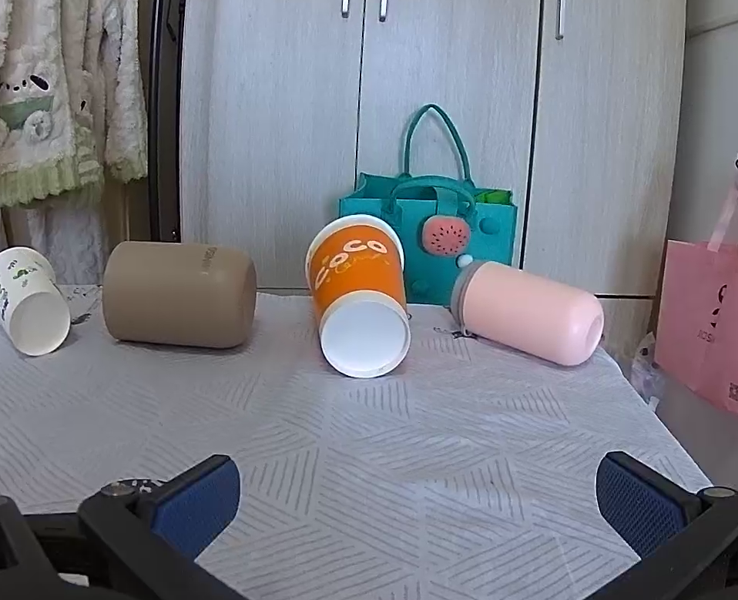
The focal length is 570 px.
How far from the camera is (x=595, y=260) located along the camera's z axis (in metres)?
1.19

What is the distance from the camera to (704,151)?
104.3cm

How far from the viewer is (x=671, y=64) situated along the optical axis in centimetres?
106.2

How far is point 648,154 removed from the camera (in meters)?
1.12

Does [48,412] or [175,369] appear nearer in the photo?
[48,412]

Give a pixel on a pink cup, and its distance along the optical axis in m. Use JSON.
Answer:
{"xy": [531, 314], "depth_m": 0.423}

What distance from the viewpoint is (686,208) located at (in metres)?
1.12

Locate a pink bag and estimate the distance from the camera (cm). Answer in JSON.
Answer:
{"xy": [722, 326], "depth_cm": 83.6}

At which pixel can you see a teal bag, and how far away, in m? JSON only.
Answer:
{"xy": [433, 226], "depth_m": 0.924}

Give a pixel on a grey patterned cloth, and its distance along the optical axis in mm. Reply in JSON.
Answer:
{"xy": [333, 426], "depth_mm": 327}

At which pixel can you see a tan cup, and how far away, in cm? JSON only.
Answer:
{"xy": [180, 295], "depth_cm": 38.9}

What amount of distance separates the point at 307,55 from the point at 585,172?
2.015ft

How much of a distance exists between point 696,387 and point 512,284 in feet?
2.23

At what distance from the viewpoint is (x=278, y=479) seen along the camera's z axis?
10.77 inches

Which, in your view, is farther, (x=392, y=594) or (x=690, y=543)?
(x=392, y=594)

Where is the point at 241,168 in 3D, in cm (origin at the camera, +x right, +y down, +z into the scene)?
(-25.2, -25.9, 109.5)

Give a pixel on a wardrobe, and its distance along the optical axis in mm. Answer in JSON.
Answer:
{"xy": [379, 25], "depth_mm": 1023}

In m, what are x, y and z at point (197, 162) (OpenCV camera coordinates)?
(-0.341, -0.274, 1.085)

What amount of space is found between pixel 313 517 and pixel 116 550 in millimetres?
189

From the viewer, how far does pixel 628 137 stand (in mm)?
1110

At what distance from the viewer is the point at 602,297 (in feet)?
3.99

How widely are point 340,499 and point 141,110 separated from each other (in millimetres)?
980

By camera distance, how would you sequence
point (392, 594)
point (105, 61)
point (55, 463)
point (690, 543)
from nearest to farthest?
1. point (690, 543)
2. point (392, 594)
3. point (55, 463)
4. point (105, 61)
